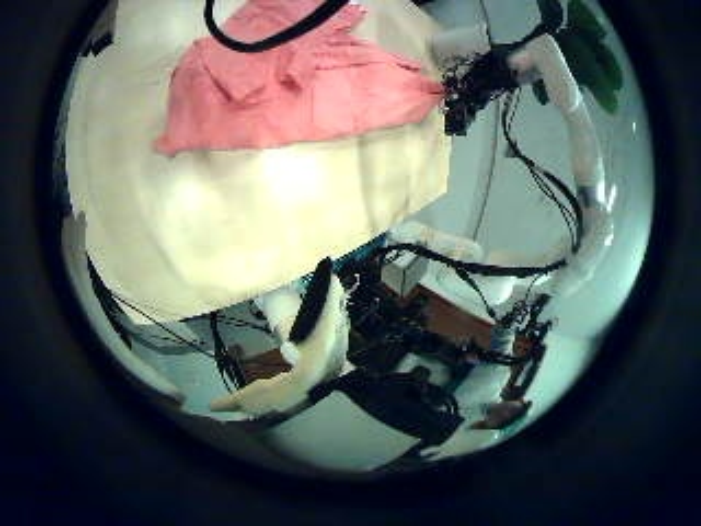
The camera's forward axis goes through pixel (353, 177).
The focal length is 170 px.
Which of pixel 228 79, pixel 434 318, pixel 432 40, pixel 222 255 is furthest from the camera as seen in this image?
pixel 434 318

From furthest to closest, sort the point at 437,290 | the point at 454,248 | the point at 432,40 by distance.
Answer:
the point at 437,290, the point at 432,40, the point at 454,248

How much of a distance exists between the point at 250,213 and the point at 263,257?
96mm

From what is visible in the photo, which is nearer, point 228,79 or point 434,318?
point 228,79

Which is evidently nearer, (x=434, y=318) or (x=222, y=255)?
(x=222, y=255)

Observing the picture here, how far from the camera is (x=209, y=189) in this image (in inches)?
7.77

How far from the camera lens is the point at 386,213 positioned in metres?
0.477

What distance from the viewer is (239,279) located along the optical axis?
0.246 meters

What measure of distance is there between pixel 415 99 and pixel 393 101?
0.067m

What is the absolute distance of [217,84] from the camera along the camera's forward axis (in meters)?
0.156

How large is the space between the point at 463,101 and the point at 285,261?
55.6 cm

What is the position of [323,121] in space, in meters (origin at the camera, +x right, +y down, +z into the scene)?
(-0.049, -0.092, 0.263)

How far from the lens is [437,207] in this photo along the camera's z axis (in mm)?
1300

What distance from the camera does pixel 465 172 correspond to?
1.052 metres

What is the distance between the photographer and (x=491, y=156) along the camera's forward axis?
885mm

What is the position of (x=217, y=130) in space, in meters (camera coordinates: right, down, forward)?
(-0.171, -0.060, 0.168)

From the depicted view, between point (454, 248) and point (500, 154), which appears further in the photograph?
point (500, 154)

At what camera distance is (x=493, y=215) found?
0.941 m

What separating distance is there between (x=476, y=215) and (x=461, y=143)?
0.557m

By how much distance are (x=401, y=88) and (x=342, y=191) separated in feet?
0.893

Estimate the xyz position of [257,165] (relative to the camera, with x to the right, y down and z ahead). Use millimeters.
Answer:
(-152, -19, 242)

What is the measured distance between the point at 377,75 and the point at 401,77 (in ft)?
0.223

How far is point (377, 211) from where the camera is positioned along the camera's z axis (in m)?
0.449
